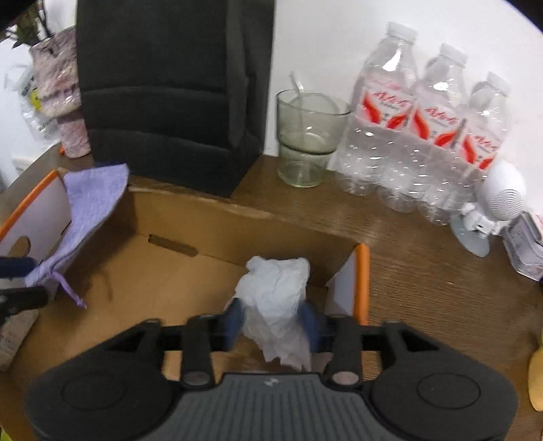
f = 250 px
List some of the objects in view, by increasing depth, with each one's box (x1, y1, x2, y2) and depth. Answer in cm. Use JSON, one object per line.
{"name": "clear plastic water bottle", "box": [408, 43, 467, 148], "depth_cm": 20.0}
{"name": "black bag", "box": [77, 0, 274, 196], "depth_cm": 20.9}
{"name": "clear plastic water bottle", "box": [335, 22, 417, 195], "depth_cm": 21.1}
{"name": "cardboard box", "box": [8, 186, 358, 391], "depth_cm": 22.7}
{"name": "green glass cup", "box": [276, 90, 350, 188], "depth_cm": 24.7}

